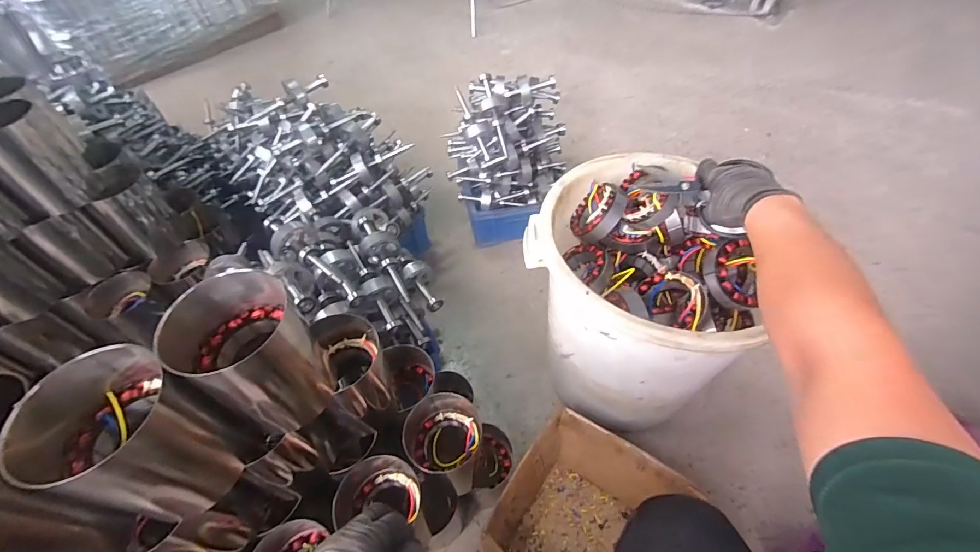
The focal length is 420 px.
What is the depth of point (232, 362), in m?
0.428
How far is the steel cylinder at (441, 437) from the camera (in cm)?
71.8
